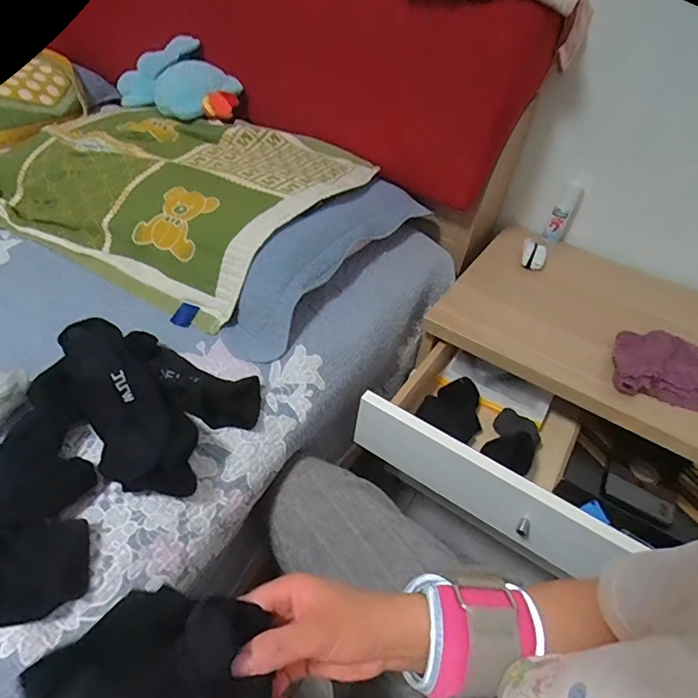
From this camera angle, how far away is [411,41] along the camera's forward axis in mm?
717

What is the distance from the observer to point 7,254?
0.68 m

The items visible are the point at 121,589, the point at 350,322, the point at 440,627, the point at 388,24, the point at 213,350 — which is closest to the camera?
the point at 440,627

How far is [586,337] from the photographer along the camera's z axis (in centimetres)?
72.1

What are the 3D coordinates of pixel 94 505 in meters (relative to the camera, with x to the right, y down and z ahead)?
(-0.237, 0.146, 0.428)

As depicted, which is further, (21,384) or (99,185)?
(99,185)

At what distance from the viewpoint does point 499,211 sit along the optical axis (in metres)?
0.92

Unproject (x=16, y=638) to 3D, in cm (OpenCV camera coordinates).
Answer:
(-26.1, 22.7, 36.1)

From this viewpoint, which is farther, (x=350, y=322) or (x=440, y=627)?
(x=350, y=322)

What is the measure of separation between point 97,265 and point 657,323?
2.932ft

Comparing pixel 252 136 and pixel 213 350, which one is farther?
pixel 252 136

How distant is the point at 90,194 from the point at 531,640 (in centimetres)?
77.6

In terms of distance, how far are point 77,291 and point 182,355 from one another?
0.671 feet

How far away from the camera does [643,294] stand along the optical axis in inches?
30.56

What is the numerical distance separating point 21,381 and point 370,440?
0.43 meters

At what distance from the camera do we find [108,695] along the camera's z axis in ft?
0.72

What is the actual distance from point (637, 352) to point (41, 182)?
3.099 feet

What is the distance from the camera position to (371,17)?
73.1 cm

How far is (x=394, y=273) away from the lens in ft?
2.40

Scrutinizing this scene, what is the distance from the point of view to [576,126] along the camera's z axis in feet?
2.55

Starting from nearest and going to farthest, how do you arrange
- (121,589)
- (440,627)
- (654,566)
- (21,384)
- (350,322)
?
(654,566) < (440,627) < (121,589) < (21,384) < (350,322)

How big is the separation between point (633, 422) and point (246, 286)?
0.53 m

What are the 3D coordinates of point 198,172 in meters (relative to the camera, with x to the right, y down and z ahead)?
(-0.223, -0.262, 0.684)
